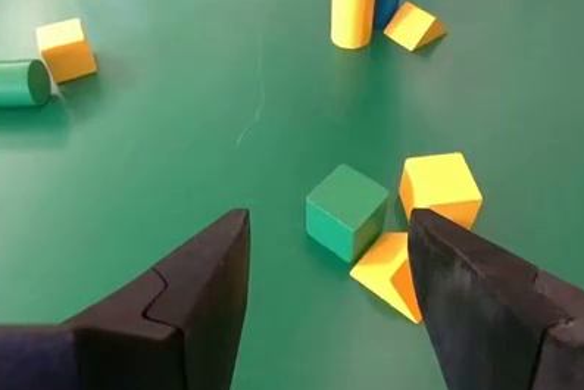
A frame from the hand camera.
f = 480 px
Sliding a ruler held flat across the picture from its bottom edge upward, which of the small yellow wedge block at (412, 25) or the yellow cube at (440, 189) does the ruler reach first? -> the yellow cube
If the robot grabbed the yellow cube at (440, 189) when it meant to grab the green cube at (346, 211), did it err to the right or left? -> right
If the camera fired its flash, would the small yellow wedge block at (412, 25) catch less of that light than the green cube at (346, 211)? -> yes
Two claims: the yellow cube at (440, 189) is to the left of the green cube at (346, 211), or the yellow cube at (440, 189) is to the right of the green cube at (346, 211), from the camera's view. Which direction appears in the false claim: right or left? -> left
If the camera moved only as far as the yellow cube at (440, 189) is away, would it still fall short of the small yellow wedge block at (412, 25)? -> yes
